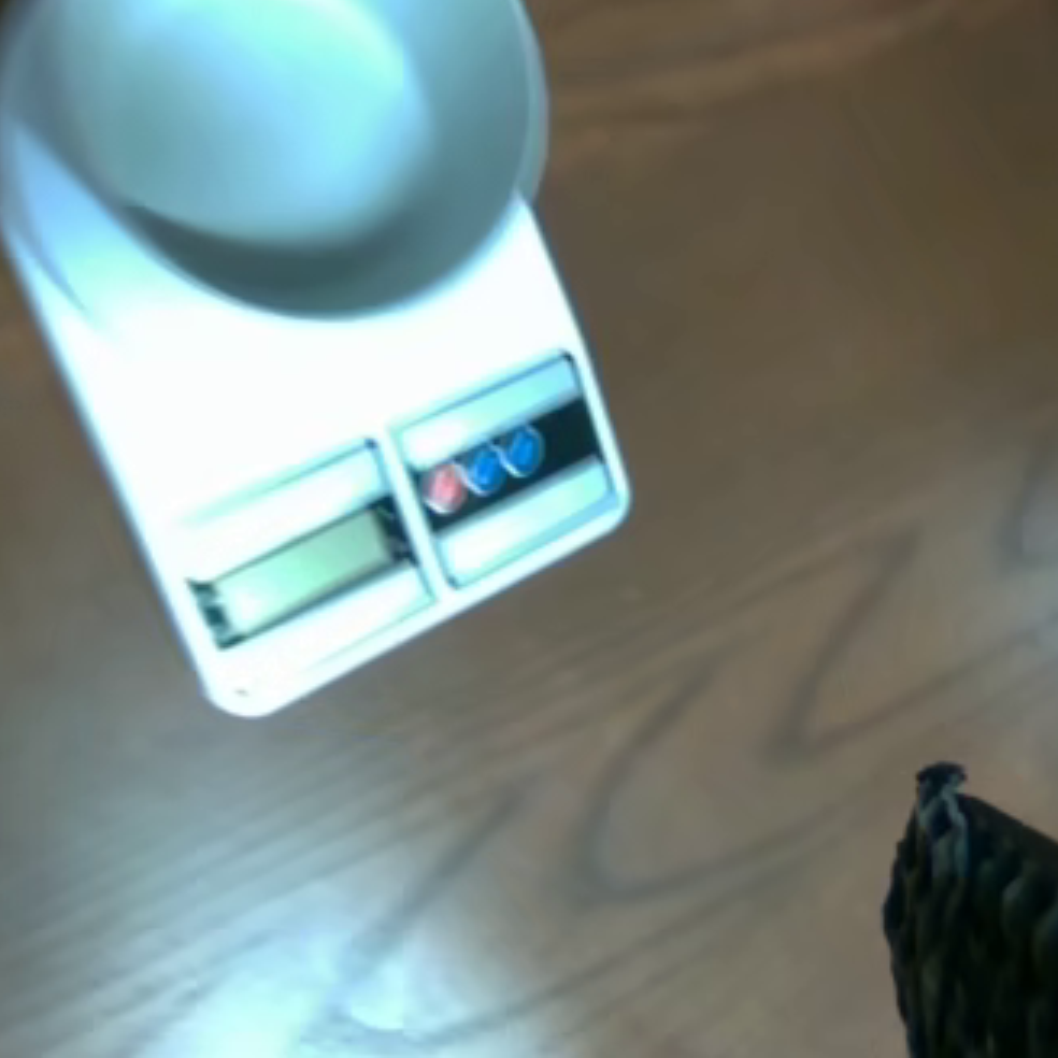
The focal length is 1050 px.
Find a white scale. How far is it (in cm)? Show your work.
Pixel: (262, 101)
Opposite edges: (60, 362), (544, 146)
Span in the image = √((544 - 60)² + (362 - 146)²) = 530 px
Physical span ≈ 14.0 cm
Depth = focal length × physical span / span in the image = 1050 × 14.0 / 530 = 27.7 cm
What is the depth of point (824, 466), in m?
0.405
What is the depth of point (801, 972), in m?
0.392
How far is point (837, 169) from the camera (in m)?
0.414
